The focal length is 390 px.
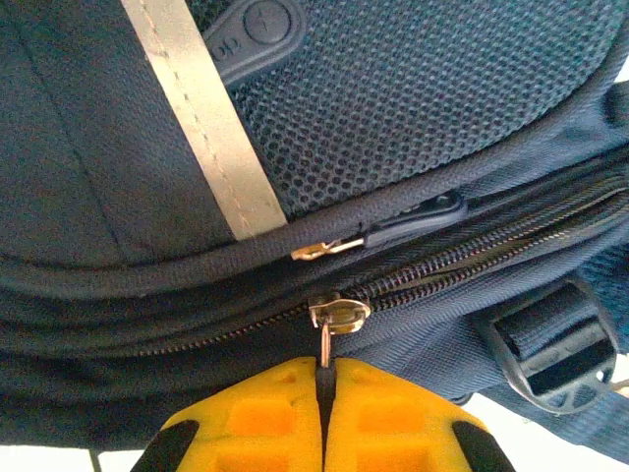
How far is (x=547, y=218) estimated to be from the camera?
95 mm

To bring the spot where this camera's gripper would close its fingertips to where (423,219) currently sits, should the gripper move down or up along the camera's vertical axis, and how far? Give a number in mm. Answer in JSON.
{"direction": "up", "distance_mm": 38}

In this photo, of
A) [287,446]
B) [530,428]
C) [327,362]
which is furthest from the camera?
[530,428]

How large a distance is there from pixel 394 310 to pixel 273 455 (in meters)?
0.045

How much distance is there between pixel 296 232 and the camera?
8.1 cm

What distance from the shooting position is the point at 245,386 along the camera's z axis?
0.076 m

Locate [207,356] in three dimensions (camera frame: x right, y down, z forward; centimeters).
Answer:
(-2.6, 2.9, 9.5)

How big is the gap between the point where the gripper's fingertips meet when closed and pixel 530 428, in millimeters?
102

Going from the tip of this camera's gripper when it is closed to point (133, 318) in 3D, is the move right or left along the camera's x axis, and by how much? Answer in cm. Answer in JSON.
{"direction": "left", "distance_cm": 4.3}

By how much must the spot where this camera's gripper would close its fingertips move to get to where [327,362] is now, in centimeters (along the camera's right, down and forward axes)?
(0.2, -0.7, -0.8)

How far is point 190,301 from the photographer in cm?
9.0

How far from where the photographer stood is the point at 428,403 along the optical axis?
0.070m

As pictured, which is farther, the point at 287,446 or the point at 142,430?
the point at 142,430

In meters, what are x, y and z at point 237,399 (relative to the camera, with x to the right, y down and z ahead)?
(-0.014, 0.030, 0.071)

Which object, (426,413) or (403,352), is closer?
(426,413)

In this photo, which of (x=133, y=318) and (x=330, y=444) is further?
(x=133, y=318)

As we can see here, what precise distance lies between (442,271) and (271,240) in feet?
0.136

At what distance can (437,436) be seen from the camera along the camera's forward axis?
0.060 meters

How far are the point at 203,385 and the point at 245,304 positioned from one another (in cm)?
2.5

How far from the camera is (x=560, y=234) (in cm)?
9.4

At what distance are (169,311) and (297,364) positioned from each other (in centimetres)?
3.2

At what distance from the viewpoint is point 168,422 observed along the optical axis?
6.3 cm

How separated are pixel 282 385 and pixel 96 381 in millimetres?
51

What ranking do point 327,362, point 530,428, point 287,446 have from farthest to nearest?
point 530,428 → point 327,362 → point 287,446

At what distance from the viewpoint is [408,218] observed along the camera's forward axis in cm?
8.8

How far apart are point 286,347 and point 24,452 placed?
0.289 ft

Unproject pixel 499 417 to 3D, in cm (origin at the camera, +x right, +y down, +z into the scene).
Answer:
(6.9, 6.6, 14.2)
